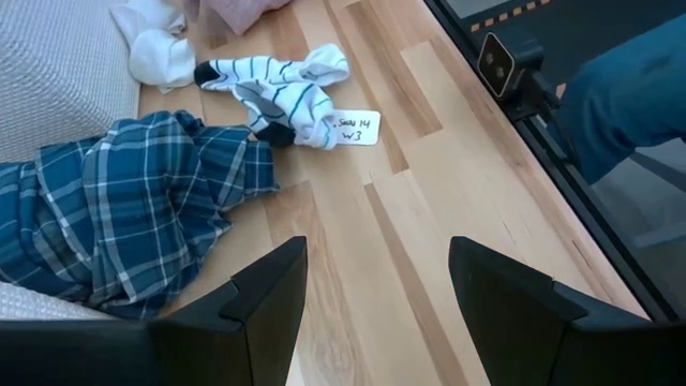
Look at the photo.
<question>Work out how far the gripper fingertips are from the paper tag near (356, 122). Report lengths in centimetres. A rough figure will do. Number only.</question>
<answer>24</answer>
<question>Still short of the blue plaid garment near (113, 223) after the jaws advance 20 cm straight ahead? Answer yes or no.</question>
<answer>no</answer>
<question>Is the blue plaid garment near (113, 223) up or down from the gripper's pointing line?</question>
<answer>down</answer>
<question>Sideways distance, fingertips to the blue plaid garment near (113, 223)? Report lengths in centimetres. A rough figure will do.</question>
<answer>left 16</answer>
